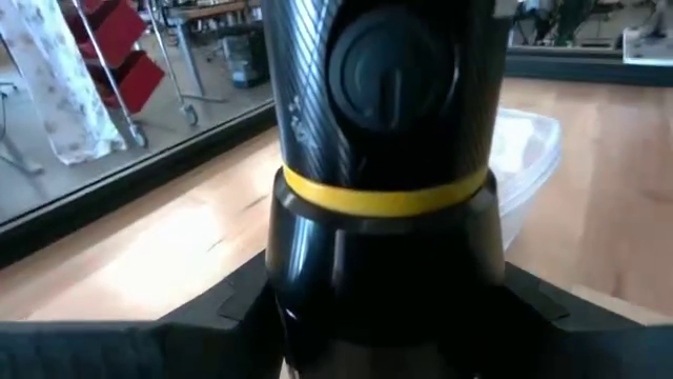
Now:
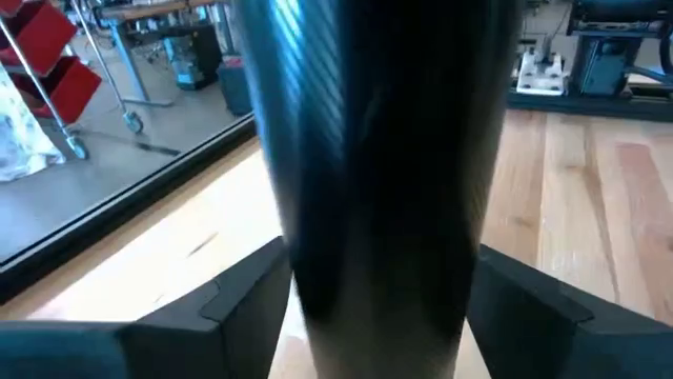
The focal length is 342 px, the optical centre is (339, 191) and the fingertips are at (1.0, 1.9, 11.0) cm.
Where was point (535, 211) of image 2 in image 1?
[667, 184]
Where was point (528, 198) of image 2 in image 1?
[656, 171]
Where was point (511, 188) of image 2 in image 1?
[631, 161]
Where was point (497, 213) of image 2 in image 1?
[622, 185]
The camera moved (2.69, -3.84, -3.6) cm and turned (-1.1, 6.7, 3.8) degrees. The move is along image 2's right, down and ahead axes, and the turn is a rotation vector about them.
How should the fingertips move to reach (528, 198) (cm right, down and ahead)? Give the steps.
In image 1: (656, 171)
Lens distortion: small
Without the rotation = (656, 171) rotated by (1.1, -6.7, -3.8) degrees = (587, 149)
Parallax in x = 587 - 528 = 59 px
Pixels from centre = 587 - 339 = 248 px
Depth = (focal length × move right - pixels from centre × move ahead) / parallax = (342 × 2.69 - 248 × (-3.6)) / 59 = (919.98 - (-892.8)) / 59 = 1812.78 / 59 = 30.7 cm
Right of the camera ≈ 17.2 cm
Down from the camera ≈ 0.7 cm
From the fingertips = (right, down, depth) - fingertips = (17.2, 0.7, 30.7) - (1.0, 1.9, 11.0) = (16.2, -1.2, 19.7) cm
Between the fingers? no
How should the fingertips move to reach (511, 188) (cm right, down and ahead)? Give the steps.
In image 1: (631, 161)
Lens distortion: small
Without the rotation = (631, 161) rotated by (1.1, -6.7, -3.8) degrees = (566, 141)
Parallax in x = 566 - 511 = 55 px
Pixels from centre = 566 - 339 = 227 px
Depth = (focal length × move right - pixels from centre × move ahead) / parallax = (342 × 2.69 - 227 × (-3.6)) / 55 = (919.98 - (-817.2)) / 55 = 1737.18 / 55 = 31.6 cm
Right of the camera ≈ 16.1 cm
Down from the camera ≈ -0.2 cm
From the fingertips = (right, down, depth) - fingertips = (16.1, -0.2, 31.6) - (1.0, 1.9, 11.0) = (15.1, -2.1, 20.6) cm
Between the fingers? no
